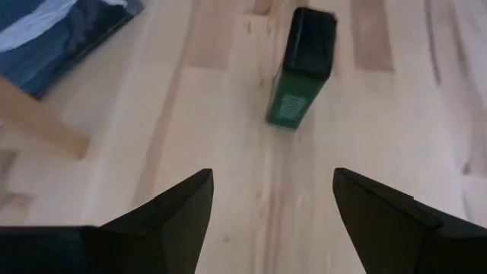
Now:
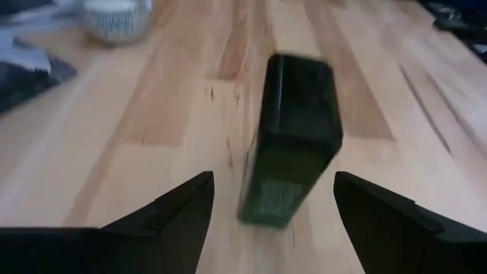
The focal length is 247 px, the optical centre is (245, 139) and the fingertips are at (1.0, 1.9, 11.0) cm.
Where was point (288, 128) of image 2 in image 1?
[299, 64]
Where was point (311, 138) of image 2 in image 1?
[313, 72]
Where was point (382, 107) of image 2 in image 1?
[392, 43]
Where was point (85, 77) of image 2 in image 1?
[152, 10]
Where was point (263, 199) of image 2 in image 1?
[282, 109]
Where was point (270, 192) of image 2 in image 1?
[287, 104]
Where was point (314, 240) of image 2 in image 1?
[314, 137]
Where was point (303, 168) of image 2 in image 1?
[307, 89]
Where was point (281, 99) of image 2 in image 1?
[298, 44]
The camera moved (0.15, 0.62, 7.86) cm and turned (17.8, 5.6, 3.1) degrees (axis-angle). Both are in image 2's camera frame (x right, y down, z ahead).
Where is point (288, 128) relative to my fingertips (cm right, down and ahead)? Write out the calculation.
In image 1: (299, 64)
Lens distortion: small, but the parallax is too slight for a reliable depth
Depth by eye ~ 9.7 cm
Right of the camera = (x - centre x) * depth / focal length = (288 - 245) * 9.7 / 247 = 1.7 cm
Down from the camera = (y - centre y) * depth / focal length = (128 - 139) * 9.7 / 247 = -0.4 cm
From the fingertips = (right, down, depth) - fingertips = (1.7, -0.4, 9.7) - (1.0, 1.9, 11.0) = (0.7, -2.3, -1.3) cm
Between the fingers? no
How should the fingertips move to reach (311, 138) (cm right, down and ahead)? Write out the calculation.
In image 1: (313, 72)
Lens distortion: small
Without the rotation = (313, 72) rotated by (-17.8, -5.6, -3.1) degrees = (284, 148)
Shift in x = 284 - 311 = -27 px
Pixels from centre = 284 - 245 = 39 px
Depth = (focal length * move right - pixels from centre * move ahead) / shift = (247 * 0.15 - 39 * 7.86) / (-27) = (37.05 - 306.54) / (-27) = -269.49 / (-27) = 10.0 cm
Right of the camera = (x - centre x) * depth / focal length = (311 - 245) * 10.0 / 247 = 2.7 cm
Down from the camera = (y - centre y) * depth / focal length = (138 - 139) * 10.0 / 247 = 0.0 cm
From the fingertips = (right, down, depth) - fingertips = (2.7, 0.0, 10.0) - (1.0, 1.9, 11.0) = (1.7, -1.9, -1.0) cm
Between the fingers? no
